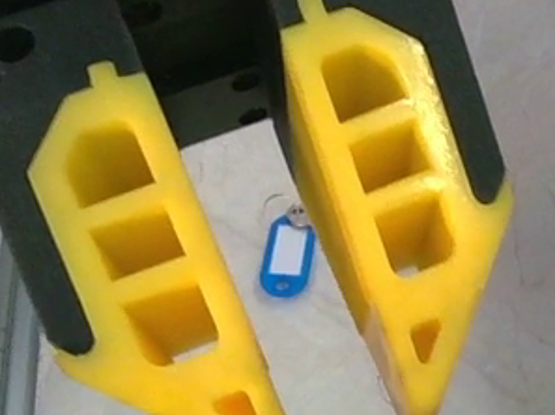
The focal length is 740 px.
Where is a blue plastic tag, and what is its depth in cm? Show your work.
Location: (290, 251)
Edge pixels: (264, 252), (311, 263)
Size in pixels = sqrt((311 - 264)**2 + (263 - 252)**2) = 48 px
True size ~ 2.3 cm
Depth = focal length * true size / size in pixels = 740 * 2.3 / 48 = 35.5 cm
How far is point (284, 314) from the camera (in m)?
0.324
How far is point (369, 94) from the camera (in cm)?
11.6
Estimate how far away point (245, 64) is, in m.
0.145
